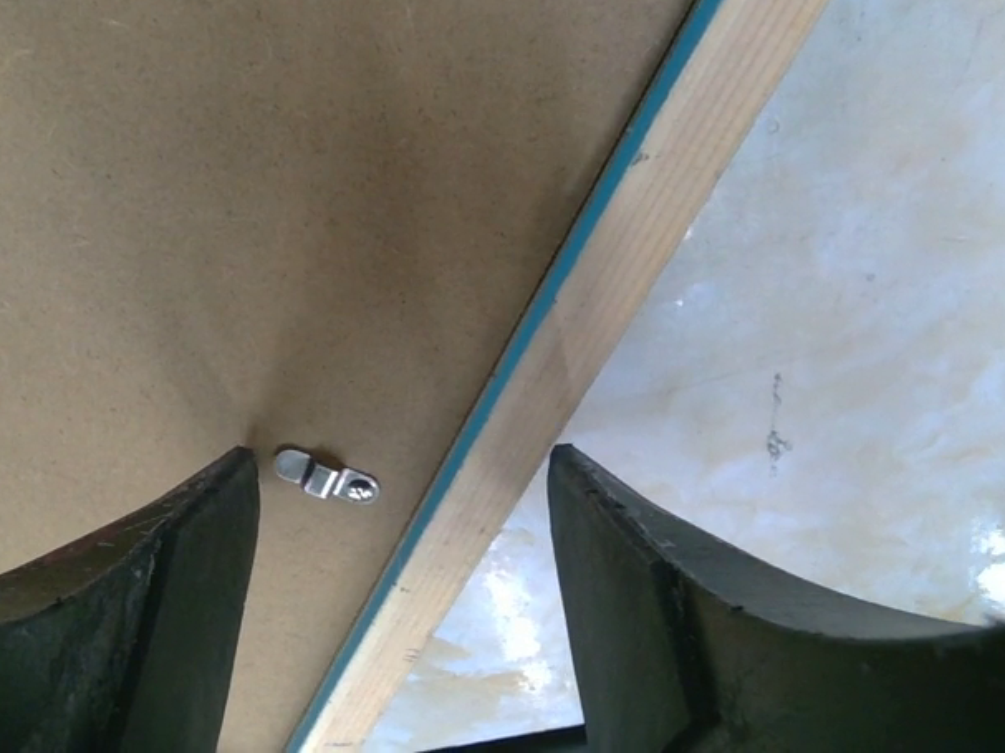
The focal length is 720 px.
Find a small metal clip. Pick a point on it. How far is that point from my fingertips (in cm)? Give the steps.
Where the fingertips would meet: at (403, 459), depth ~ 14.9 cm
Small metal clip: at (326, 477), depth ~ 16.0 cm
Forward = object depth - fingertip depth = 16.0 - 14.9 = 1.1 cm
Right of the fingertips ~ -1.7 cm
Down from the fingertips ~ 0.6 cm
Straight-line distance = sqrt(forward**2 + right**2 + down**2) = sqrt(1.1**2 + (-1.7)**2 + 0.6**2) = 2.1 cm
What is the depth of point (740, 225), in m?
0.136
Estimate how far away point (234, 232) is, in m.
0.135
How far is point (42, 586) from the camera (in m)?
0.078
